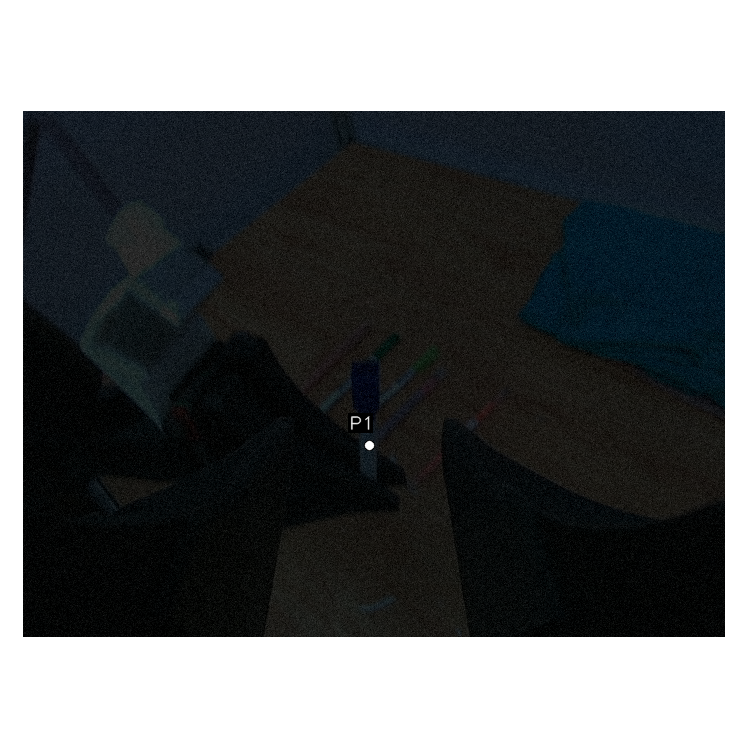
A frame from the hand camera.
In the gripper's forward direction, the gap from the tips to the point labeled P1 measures 34 millimeters.
